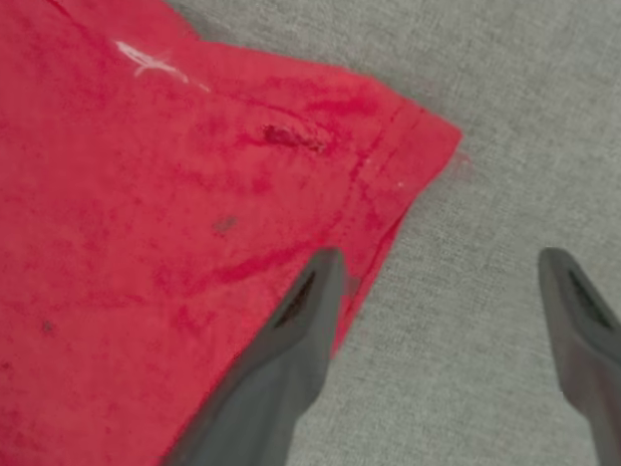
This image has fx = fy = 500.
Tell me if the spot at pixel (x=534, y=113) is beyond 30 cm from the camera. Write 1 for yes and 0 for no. 0
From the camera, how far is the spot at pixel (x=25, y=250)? 16.0 cm
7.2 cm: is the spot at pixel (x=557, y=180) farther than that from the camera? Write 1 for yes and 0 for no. 1
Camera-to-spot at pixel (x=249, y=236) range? 15.0 cm
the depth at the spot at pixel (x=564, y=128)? 13.4 cm
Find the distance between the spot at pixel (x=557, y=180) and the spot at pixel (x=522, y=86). 3.0 cm
